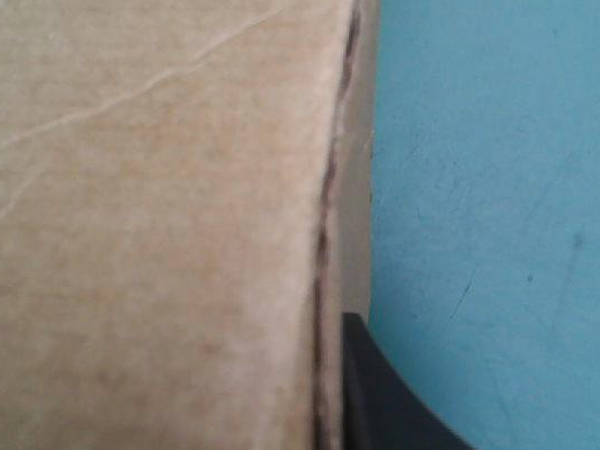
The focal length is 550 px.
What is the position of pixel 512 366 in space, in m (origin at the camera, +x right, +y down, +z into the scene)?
(0.125, 0.083, 0.330)

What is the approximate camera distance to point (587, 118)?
0.351 metres

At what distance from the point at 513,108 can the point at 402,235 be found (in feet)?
0.366

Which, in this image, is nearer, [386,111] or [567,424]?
[567,424]

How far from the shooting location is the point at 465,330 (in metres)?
0.340

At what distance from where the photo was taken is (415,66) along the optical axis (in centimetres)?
37.9

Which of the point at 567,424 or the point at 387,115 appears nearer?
the point at 567,424

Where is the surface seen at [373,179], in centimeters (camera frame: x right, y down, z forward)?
(4.9, -3.0, 36.8)

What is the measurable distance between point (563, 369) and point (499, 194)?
0.361 feet

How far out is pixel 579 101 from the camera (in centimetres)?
35.4

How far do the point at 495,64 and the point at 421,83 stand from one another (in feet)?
0.165

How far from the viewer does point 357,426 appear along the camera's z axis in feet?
0.269

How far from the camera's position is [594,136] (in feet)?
1.141

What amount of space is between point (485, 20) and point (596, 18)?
70 mm

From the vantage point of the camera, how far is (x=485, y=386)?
0.331m

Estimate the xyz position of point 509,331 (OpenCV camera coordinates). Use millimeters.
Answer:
(125, 64, 335)

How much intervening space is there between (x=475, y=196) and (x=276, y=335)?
1.038 feet

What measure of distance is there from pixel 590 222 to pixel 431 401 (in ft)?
0.476

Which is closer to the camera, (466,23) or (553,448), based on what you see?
(553,448)

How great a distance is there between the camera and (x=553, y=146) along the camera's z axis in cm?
35.1

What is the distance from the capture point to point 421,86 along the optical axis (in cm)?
37.6
